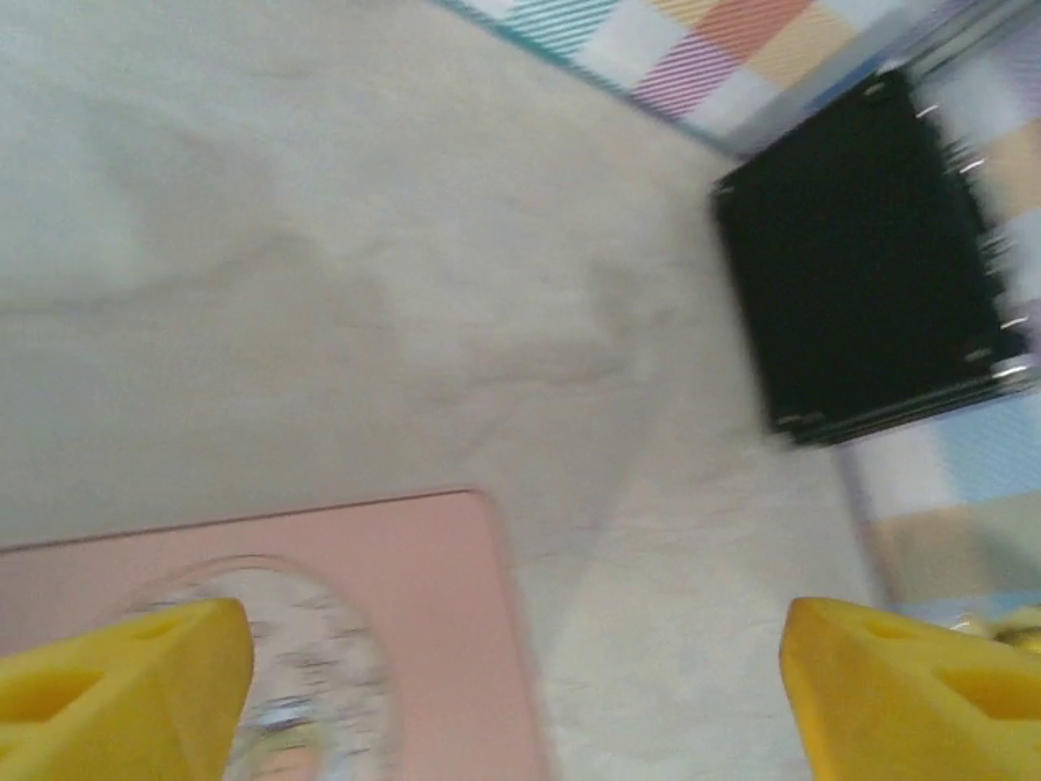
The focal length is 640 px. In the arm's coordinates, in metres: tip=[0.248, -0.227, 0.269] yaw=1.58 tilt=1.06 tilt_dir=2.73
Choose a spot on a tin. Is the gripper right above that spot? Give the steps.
Tin: pixel (407, 570)
Where the gripper would land: (176, 686)
Error right in the picture ≈ 0.063 m
Error up in the picture ≈ 0.042 m
Picture right, in the arm's axes = (cos(yaw), sin(yaw)) = (cos(1.58), sin(1.58)) = (-0.009, 1.000)
Picture up, in the arm's axes = (-sin(yaw), cos(yaw)) = (-1.000, -0.009)
Move = error right × picture right + error up × picture up = 0.063 × (-0.009, 1.000) + 0.042 × (-1.000, -0.009) = (-0.043, 0.063) m
New position = tip + move = (0.248, -0.227) + (-0.043, 0.063) = (0.205, -0.164) m
Length of the move = √((-0.043)² + 0.063²) = 0.076 m
Lined up (within 0.02 m)? 0.076 ≥ 0.02, so no
